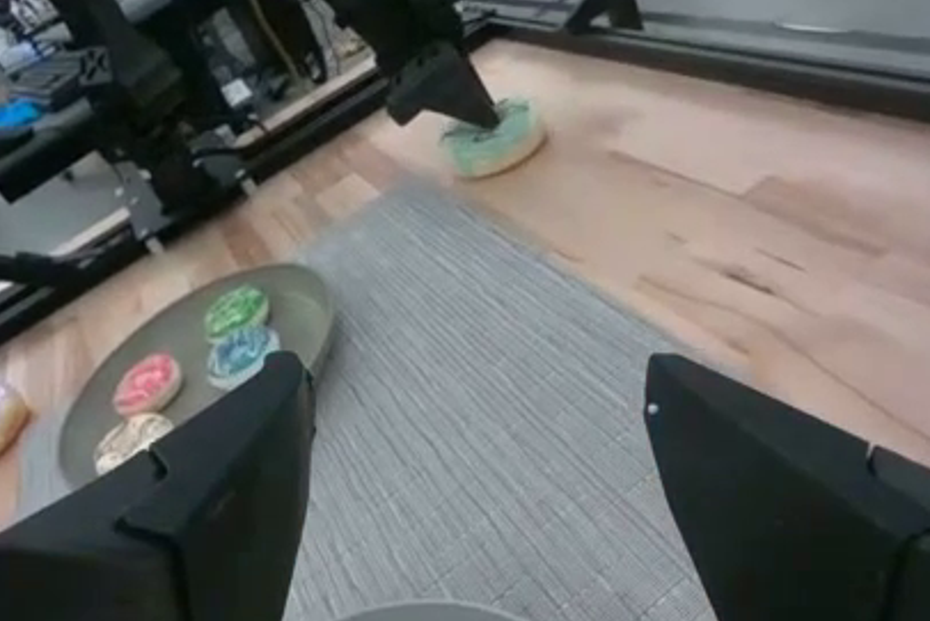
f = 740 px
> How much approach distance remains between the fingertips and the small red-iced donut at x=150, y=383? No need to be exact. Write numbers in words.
Three hundred thirty millimetres.
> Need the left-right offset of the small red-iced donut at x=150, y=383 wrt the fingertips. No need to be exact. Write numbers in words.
Left one hundred eighty-three millimetres.
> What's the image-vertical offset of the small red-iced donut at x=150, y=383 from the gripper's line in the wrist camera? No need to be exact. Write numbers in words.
Down one hundred ninety-five millimetres.
